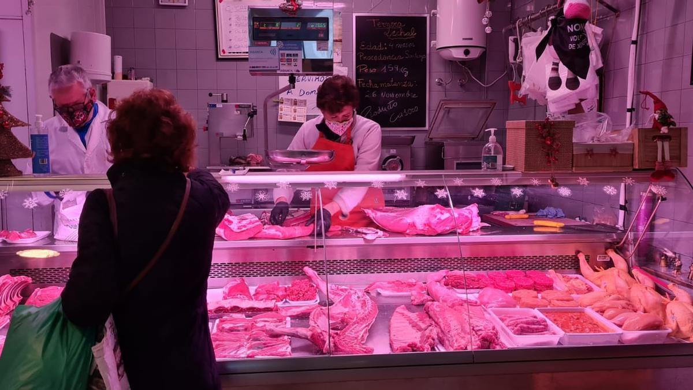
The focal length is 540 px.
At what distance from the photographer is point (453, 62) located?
23.9ft

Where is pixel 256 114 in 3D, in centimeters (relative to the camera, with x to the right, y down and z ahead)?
(-116, -103, 689)

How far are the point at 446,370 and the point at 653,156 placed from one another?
5.47 feet

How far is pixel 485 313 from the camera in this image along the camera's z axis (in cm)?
277

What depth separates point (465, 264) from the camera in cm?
317

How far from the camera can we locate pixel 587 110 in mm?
4605

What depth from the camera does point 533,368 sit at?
7.98ft

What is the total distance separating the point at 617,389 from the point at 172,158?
7.29 feet

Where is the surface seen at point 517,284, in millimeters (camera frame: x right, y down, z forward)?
(972, 508, 3051)

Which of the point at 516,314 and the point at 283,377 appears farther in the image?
the point at 516,314

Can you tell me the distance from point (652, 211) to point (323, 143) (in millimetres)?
2219

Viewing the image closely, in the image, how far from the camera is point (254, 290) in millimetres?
2961

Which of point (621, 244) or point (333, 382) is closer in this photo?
point (333, 382)

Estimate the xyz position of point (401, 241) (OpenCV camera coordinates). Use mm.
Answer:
(306, 259, 3014)

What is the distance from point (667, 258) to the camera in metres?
3.07

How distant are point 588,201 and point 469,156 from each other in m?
2.91

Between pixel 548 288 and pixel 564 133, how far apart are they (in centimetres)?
88

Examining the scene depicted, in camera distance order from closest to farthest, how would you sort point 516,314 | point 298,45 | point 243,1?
point 516,314, point 298,45, point 243,1

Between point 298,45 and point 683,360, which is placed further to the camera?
point 298,45

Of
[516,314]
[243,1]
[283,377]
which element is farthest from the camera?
[243,1]

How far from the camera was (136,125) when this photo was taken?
1.79 metres

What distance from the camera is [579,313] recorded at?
280 centimetres

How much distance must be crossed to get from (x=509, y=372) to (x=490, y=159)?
1.16 m
